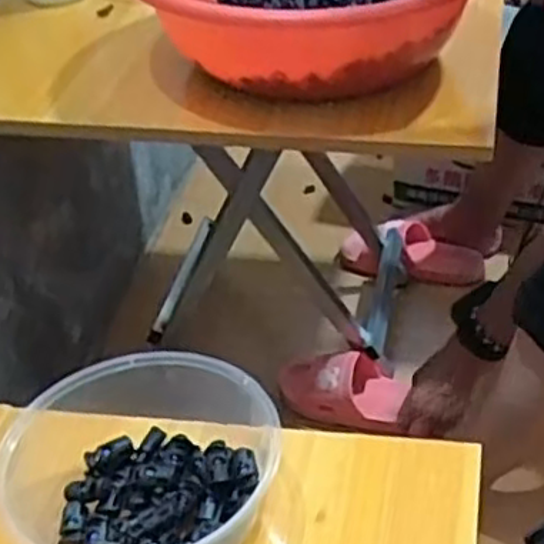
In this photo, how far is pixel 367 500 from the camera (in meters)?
0.460

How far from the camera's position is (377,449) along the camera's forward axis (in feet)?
1.597

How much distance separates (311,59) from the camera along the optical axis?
2.491 feet

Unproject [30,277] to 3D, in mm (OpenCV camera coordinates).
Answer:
(-311, 14, 1160)

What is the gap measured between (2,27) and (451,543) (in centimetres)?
80.0

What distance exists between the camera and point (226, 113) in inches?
32.54

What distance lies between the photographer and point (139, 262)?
57.01 inches

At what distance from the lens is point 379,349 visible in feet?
3.862

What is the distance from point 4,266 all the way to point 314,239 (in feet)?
1.908

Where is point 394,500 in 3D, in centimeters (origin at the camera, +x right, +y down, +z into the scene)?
(6.9, 12.9, 46.0)

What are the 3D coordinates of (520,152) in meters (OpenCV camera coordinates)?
(0.397, -0.188, 1.347)

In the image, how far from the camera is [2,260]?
1114mm

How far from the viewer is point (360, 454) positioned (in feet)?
1.592

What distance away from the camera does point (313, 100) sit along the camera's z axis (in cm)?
81.0
